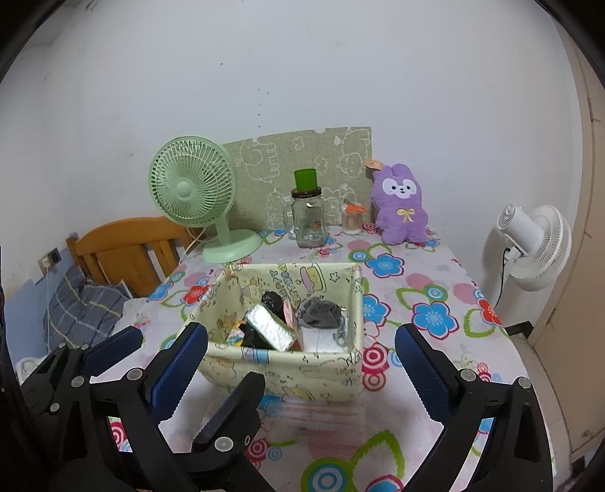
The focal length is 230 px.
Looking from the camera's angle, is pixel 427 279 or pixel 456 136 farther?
pixel 456 136

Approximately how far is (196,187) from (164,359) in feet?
1.431

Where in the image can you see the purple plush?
(401, 204)

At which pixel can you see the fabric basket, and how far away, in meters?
(287,374), 0.209 meters

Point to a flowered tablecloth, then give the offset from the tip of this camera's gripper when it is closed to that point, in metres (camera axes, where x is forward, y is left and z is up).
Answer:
[435, 302], offset (0.215, -0.226, -0.037)

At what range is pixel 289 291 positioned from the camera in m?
0.338

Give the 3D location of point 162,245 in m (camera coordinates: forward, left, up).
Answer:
(0.747, 0.511, 0.053)

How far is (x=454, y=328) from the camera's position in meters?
0.288

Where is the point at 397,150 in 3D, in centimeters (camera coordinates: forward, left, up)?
(55.6, -26.7, 30.3)

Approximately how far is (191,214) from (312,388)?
1.400 feet

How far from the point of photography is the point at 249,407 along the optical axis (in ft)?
0.262

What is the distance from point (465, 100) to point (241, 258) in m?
0.799

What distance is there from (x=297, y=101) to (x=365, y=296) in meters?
0.517

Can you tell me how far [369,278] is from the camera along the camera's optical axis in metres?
0.434

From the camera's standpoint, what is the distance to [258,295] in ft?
1.162

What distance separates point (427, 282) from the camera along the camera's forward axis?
1.288 ft

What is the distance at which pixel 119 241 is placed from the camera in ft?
2.488

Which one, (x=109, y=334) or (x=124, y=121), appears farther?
(x=109, y=334)

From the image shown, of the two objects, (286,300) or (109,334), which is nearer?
(286,300)

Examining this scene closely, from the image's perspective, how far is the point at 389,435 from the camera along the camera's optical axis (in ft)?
0.597
